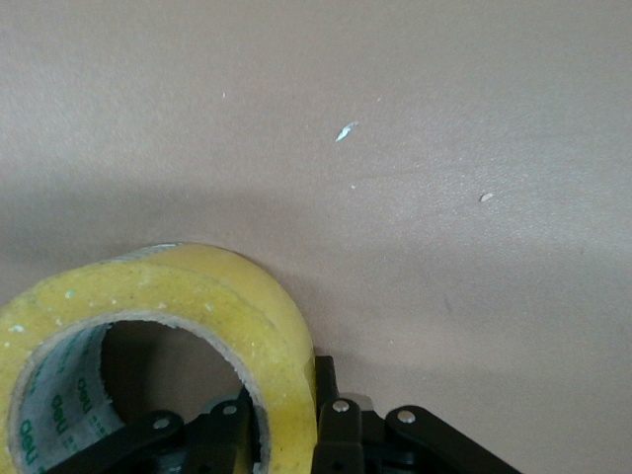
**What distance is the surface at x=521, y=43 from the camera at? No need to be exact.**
0.16 metres

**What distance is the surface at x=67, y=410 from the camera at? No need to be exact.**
0.14 metres

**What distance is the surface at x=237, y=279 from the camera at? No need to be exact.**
0.13 metres

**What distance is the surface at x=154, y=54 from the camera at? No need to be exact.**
0.15 metres

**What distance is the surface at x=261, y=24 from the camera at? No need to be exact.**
0.15 metres

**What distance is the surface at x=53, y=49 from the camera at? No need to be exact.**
0.15 metres

